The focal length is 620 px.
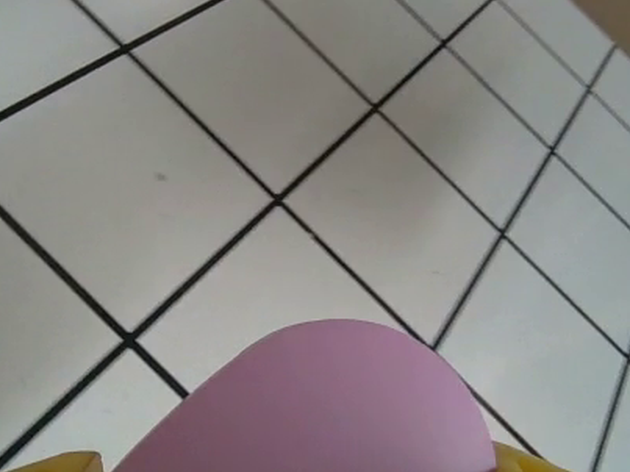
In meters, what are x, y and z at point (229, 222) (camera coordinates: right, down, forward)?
(-0.038, -0.006, 0.267)

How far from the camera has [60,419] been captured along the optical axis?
0.196 m

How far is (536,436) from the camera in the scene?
29.9 centimetres

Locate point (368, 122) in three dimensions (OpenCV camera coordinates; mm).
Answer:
(28, -62, 344)

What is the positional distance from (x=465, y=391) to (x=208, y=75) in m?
0.251

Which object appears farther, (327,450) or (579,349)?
(579,349)

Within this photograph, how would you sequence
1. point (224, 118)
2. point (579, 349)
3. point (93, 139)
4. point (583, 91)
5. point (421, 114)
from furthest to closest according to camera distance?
point (583, 91) > point (421, 114) > point (579, 349) > point (224, 118) > point (93, 139)

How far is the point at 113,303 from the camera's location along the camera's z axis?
0.733ft

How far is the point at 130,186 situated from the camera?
0.822 feet

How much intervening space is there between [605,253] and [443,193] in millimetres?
125

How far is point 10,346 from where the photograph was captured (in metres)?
0.198

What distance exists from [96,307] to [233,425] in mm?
164

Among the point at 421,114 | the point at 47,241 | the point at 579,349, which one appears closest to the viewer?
the point at 47,241

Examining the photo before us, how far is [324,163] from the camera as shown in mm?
313

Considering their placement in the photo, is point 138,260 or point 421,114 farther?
point 421,114

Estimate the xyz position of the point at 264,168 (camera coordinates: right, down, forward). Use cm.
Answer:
(-2.4, -3.2, 29.2)

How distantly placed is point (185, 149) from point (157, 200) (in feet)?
0.104

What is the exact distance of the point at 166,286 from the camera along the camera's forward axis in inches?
9.37

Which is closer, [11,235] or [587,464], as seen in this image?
[11,235]

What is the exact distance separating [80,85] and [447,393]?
0.763 ft

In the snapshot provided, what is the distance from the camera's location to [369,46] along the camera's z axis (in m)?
0.378

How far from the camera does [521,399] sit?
1.000ft

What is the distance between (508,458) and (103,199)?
0.198 meters
